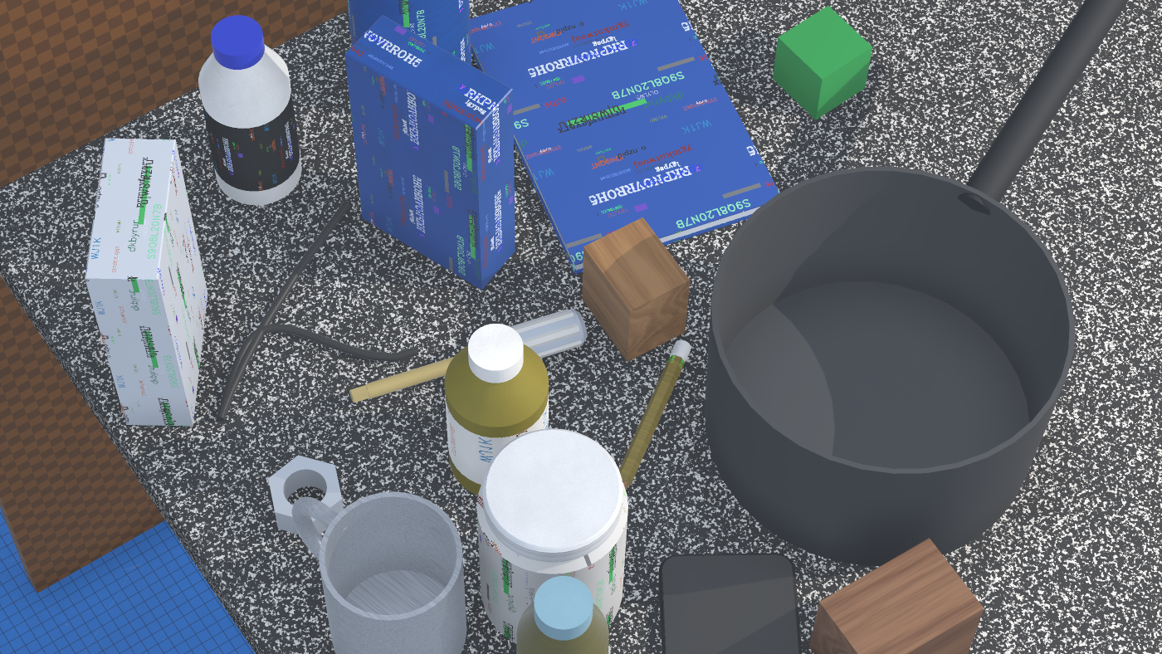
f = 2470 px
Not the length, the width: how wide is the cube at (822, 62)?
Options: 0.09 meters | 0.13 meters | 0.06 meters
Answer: 0.06 meters
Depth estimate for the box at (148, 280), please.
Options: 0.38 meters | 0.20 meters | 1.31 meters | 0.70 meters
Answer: 1.31 meters
